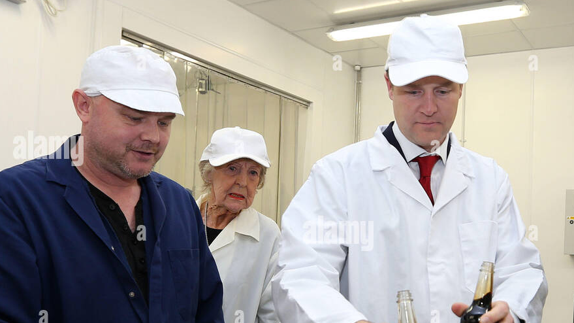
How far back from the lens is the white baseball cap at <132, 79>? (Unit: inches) Roughly 66.6 inches.
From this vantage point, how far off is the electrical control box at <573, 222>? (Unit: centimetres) 486.1 centimetres, roughly.
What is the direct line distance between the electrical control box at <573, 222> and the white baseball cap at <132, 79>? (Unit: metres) They're about 3.658 metres apart.
